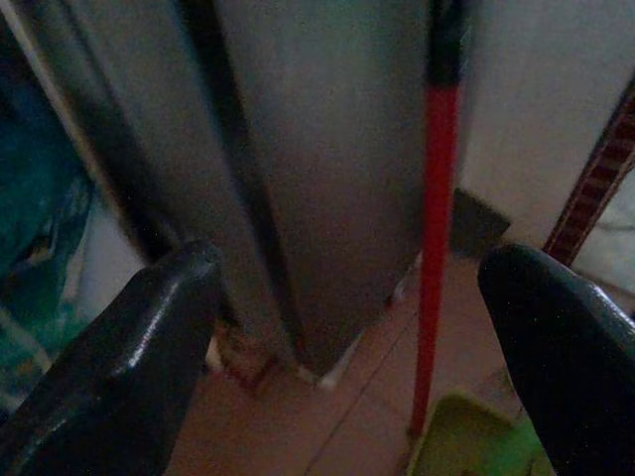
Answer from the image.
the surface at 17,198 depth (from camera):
54.9 centimeters
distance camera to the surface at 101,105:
54.8 centimeters
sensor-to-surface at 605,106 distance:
77.9 centimeters
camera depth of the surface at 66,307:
49.6 centimeters
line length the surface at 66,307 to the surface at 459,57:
51.0 centimeters
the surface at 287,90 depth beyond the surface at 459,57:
17.0 centimeters
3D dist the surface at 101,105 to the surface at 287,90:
30.1 centimeters
